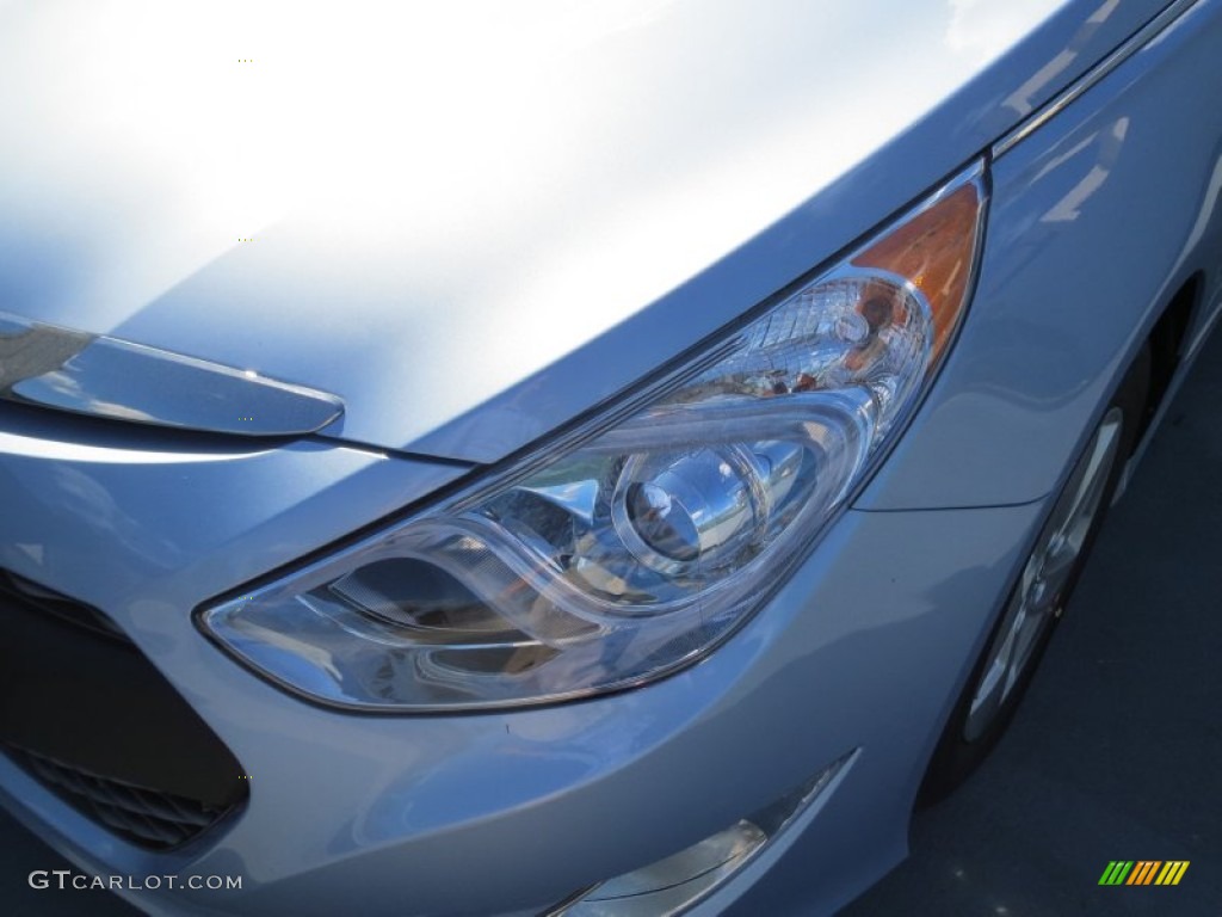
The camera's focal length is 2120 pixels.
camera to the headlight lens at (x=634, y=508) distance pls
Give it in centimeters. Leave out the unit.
174.1
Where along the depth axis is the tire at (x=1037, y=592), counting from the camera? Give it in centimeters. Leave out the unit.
224.3
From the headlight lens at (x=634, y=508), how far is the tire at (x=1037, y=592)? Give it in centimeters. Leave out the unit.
67.1
